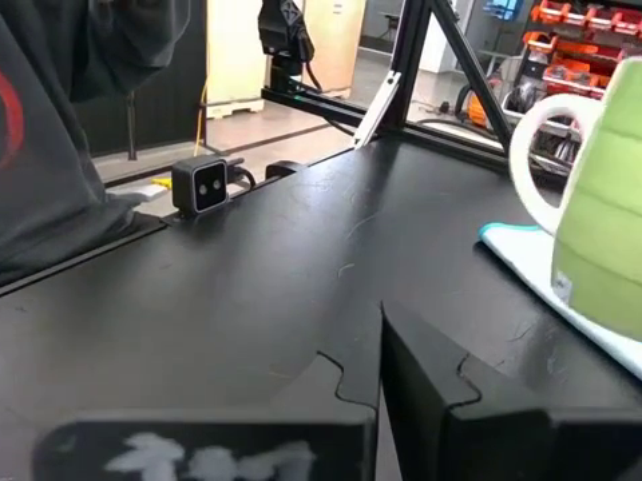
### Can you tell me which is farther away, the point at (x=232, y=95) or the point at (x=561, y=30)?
The point at (x=232, y=95).

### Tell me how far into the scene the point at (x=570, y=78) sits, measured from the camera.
6.6 ft.

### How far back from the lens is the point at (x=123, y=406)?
0.8 ft.

